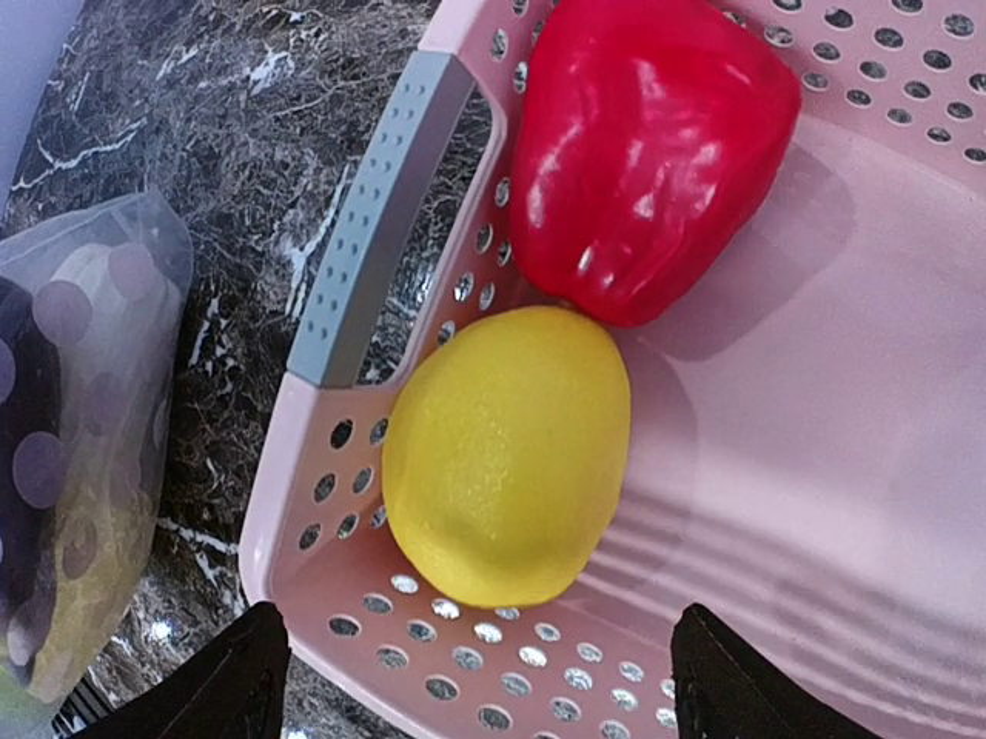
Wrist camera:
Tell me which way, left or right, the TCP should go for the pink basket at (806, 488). right
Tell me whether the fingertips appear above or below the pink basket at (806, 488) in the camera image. below
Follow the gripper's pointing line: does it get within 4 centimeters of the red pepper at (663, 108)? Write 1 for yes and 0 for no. 0
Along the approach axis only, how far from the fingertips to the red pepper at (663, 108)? 5.6 centimeters
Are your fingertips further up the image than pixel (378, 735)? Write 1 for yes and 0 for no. 1
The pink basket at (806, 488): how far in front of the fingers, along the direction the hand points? 5.1 centimeters
